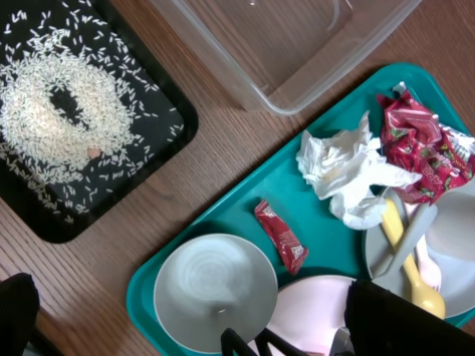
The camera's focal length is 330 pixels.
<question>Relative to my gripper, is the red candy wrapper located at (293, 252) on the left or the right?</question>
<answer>Right</answer>
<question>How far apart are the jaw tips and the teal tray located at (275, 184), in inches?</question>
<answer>About 10.9 inches</answer>
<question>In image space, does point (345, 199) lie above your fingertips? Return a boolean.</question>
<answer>True</answer>
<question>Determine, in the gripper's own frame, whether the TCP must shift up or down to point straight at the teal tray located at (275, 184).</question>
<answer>Down</answer>
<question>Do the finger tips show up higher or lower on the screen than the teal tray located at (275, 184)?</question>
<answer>Lower</answer>
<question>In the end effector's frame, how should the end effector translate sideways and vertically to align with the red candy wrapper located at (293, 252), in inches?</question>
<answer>4.3 inches right / 6.1 inches down</answer>
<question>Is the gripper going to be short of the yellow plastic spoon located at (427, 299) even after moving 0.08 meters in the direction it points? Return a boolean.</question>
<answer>True</answer>
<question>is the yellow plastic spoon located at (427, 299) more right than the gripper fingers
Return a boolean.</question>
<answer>True</answer>
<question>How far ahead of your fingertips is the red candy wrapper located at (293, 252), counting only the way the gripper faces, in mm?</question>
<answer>About 207 millimeters</answer>
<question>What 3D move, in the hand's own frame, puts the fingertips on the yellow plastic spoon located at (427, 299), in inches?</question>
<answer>10.3 inches right / 8.2 inches down / 7.6 inches forward</answer>
